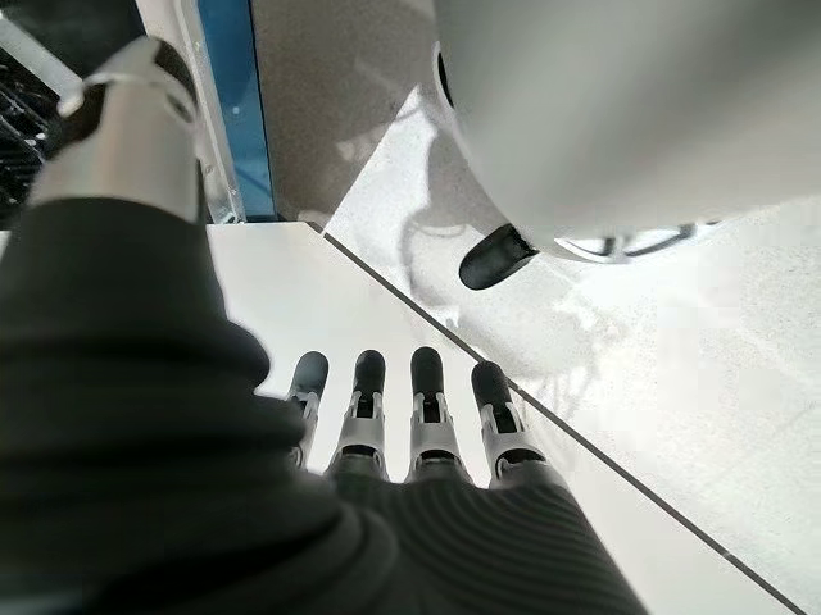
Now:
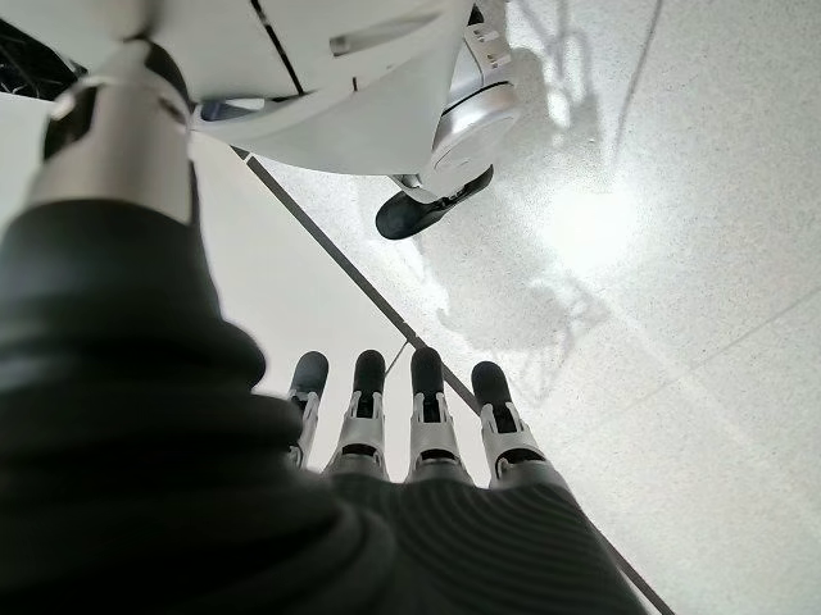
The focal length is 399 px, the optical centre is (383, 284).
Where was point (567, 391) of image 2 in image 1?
[702, 428]
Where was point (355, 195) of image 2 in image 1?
[433, 253]
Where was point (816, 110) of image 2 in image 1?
out of view
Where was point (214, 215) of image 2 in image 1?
[329, 305]
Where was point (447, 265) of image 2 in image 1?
[542, 310]
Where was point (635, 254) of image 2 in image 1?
[753, 272]
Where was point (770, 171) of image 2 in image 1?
out of view
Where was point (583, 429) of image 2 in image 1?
[727, 468]
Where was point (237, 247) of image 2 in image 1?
[357, 334]
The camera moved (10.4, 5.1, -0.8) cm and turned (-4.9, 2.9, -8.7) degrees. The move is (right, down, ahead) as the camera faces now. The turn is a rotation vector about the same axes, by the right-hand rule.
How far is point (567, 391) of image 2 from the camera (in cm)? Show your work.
In image 1: (702, 428)
Lens distortion: too large to triangulate
Depth ~ 63.7 cm
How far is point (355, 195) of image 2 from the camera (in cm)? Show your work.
In image 1: (433, 253)
Lens distortion: small
Without the rotation = (433, 253) rotated by (4.9, -2.9, 8.7) degrees = (420, 225)
Parallax in x = 420 - 355 = 65 px
Pixels from centre = 420 - 383 = 37 px
Depth = (focal length * move right - pixels from centre * move ahead) / parallax = (399 * 10.4 - 37 * (-0.8)) / 65 = (4149.6 - (-29.6)) / 65 = 4179.2 / 65 = 64.3 cm
